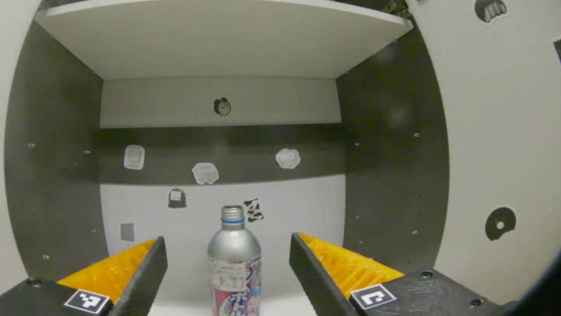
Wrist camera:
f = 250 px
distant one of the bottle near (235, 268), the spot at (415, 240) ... the spot at (415, 240)
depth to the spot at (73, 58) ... 23cm
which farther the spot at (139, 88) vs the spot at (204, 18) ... the spot at (139, 88)
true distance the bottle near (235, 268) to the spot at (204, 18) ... 32cm
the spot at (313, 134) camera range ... 47cm
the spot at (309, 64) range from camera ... 41cm
